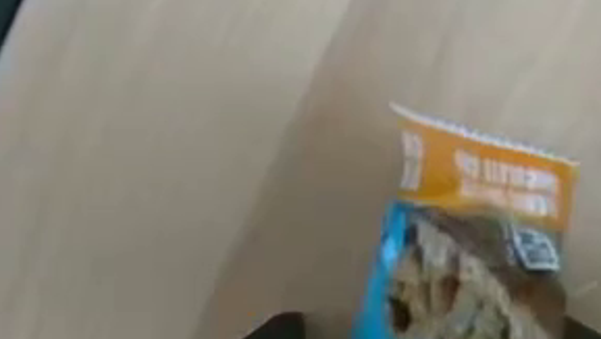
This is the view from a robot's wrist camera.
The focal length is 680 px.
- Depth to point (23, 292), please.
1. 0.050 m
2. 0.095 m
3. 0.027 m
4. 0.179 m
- 2. 0.095 m
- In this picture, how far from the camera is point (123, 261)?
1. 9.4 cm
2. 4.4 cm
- 1. 9.4 cm
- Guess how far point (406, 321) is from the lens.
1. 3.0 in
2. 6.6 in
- 1. 3.0 in
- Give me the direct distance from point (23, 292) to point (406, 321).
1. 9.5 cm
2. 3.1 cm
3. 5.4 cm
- 3. 5.4 cm
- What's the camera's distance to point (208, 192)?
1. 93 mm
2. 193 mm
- 1. 93 mm
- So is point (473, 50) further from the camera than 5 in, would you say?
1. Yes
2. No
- 2. No
